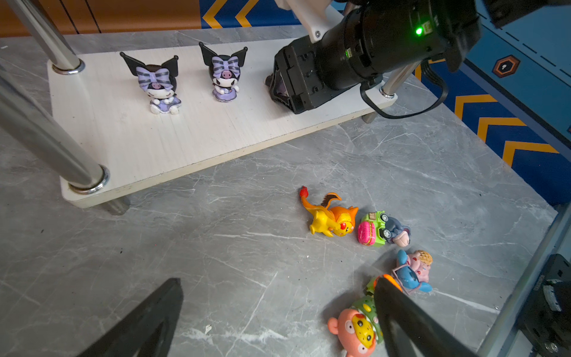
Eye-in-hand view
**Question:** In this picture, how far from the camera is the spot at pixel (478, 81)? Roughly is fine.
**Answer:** 21 inches

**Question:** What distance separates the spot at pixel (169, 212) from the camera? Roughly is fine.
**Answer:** 10 inches

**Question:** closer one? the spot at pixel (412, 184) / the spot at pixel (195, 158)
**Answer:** The spot at pixel (195, 158)

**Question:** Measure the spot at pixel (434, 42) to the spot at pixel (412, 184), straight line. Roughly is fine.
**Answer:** 12 inches

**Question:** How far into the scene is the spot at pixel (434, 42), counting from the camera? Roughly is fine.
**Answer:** 5 inches

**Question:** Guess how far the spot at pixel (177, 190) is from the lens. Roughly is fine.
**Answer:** 11 inches

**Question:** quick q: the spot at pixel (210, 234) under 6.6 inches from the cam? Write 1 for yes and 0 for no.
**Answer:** 0

